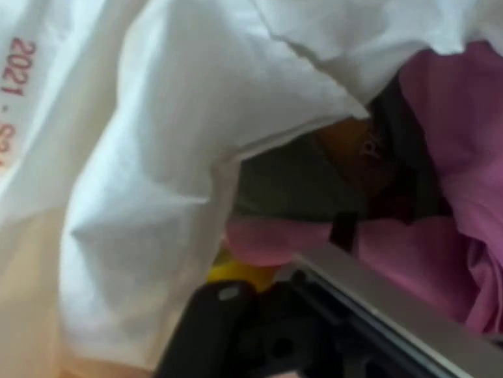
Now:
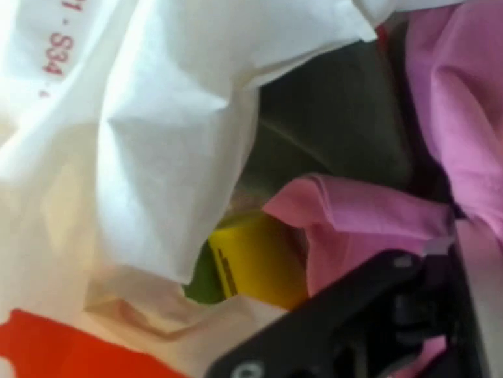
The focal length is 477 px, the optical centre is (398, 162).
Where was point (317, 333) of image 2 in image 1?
on the gripper
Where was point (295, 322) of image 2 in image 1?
on the gripper
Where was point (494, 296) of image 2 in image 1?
on the gripper
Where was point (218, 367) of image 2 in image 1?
on the gripper
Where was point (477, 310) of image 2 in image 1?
on the gripper
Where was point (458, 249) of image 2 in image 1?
on the gripper
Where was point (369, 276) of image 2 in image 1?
on the gripper
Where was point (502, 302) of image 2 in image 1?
on the gripper
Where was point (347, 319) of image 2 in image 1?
on the gripper
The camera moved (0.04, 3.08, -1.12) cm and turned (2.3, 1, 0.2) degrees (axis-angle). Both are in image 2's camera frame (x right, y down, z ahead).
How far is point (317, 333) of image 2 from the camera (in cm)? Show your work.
Same point in image 1: it moves with the camera, so can't triangulate
Depth ≈ 9.0 cm
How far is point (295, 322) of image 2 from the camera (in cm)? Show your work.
Same point in image 1: it moves with the camera, so can't triangulate
Depth ≈ 9.3 cm
